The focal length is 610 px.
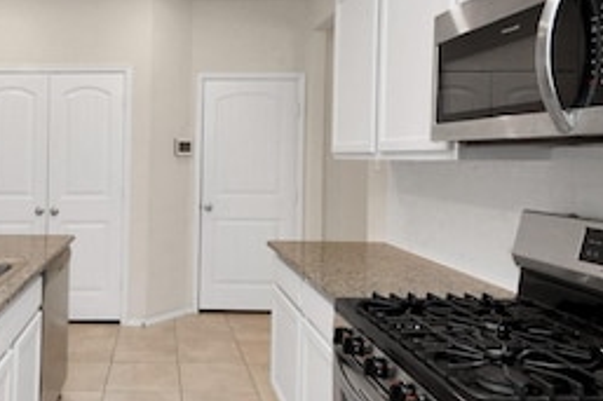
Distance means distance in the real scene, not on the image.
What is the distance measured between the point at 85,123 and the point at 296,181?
5.89 ft

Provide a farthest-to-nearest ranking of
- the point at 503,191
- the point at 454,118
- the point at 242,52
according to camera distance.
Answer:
the point at 242,52
the point at 503,191
the point at 454,118

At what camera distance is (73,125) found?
4.49m

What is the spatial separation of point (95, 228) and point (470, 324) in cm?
349

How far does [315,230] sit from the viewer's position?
519 cm

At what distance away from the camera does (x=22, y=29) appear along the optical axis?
4.31m

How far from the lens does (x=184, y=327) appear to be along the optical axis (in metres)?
4.74

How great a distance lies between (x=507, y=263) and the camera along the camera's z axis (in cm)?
239

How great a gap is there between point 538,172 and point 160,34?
10.6 ft

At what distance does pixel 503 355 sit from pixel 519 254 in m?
0.66

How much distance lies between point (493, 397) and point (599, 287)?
26.2 inches

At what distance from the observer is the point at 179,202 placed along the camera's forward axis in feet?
16.2

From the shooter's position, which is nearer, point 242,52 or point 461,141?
point 461,141

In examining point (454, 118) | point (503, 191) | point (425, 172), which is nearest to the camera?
point (454, 118)

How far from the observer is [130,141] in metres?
4.57

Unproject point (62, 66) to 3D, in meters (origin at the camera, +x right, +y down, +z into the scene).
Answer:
(-1.86, -1.04, 4.41)

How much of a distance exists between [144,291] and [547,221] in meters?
3.34

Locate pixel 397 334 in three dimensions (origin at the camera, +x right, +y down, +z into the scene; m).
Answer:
(0.21, 0.32, 1.63)

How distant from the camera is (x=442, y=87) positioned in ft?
6.49

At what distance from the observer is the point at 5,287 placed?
6.19 ft

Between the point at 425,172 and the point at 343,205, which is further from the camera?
the point at 343,205

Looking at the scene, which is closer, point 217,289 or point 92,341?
point 92,341

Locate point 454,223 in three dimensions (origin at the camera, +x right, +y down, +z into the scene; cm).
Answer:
(58, 8, 277)
